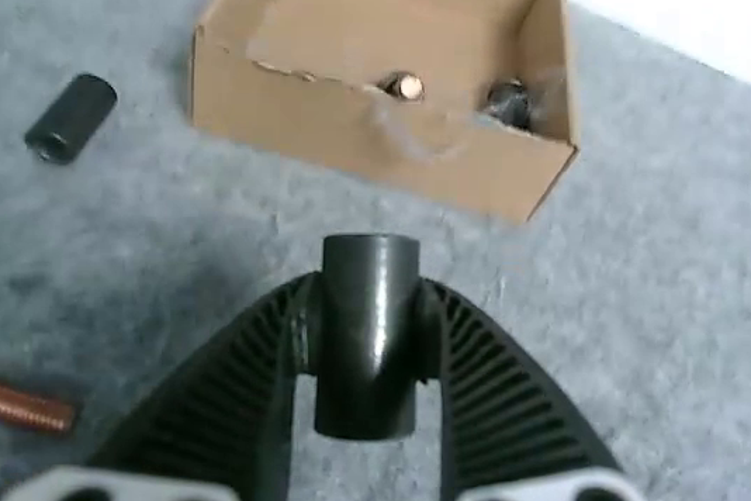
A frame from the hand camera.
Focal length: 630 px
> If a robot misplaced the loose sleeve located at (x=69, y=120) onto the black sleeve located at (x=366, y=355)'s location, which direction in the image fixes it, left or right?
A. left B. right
A. left
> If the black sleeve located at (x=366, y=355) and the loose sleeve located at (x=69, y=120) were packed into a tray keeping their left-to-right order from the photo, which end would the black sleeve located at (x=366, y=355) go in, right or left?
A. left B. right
B. right
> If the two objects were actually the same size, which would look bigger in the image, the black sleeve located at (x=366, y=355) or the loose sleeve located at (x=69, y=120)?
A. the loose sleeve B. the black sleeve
B. the black sleeve
